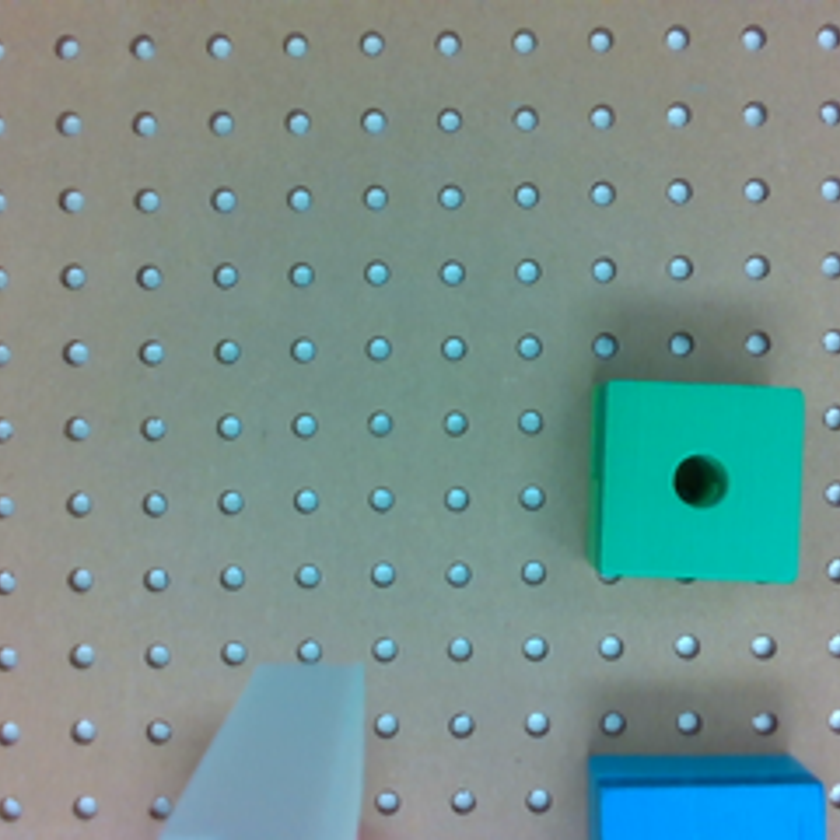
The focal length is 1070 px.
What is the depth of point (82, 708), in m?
0.361
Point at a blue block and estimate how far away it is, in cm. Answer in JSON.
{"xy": [705, 799], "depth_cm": 33.0}
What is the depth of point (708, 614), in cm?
36.0
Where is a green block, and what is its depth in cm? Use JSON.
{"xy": [698, 481], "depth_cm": 35.2}
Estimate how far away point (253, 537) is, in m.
0.360
